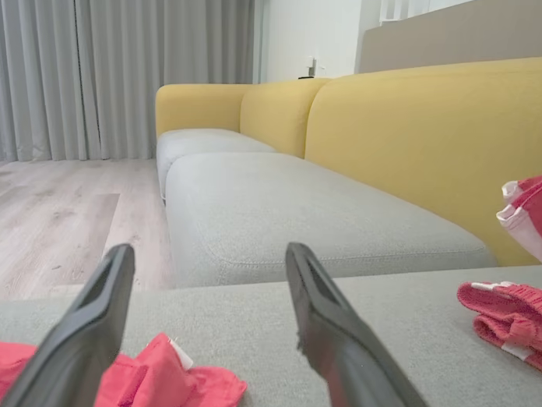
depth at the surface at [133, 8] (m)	3.24
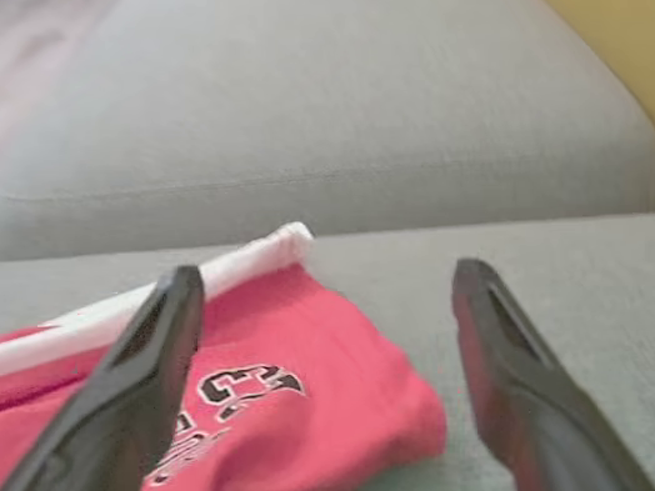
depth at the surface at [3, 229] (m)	0.48
